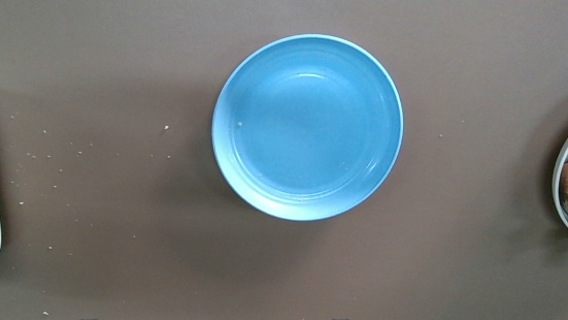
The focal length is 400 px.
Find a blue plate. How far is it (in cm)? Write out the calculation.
Pixel: (307, 119)
Edges: (212, 128), (402, 128)
Apparent size = 402 - 212 = 190 px
Physical size ≈ 19.7 cm
Depth = focal length * physical size / apparent size = 400 * 19.7 / 190 = 41.5 cm
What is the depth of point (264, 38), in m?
0.408
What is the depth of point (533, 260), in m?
0.499
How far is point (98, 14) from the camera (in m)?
0.399
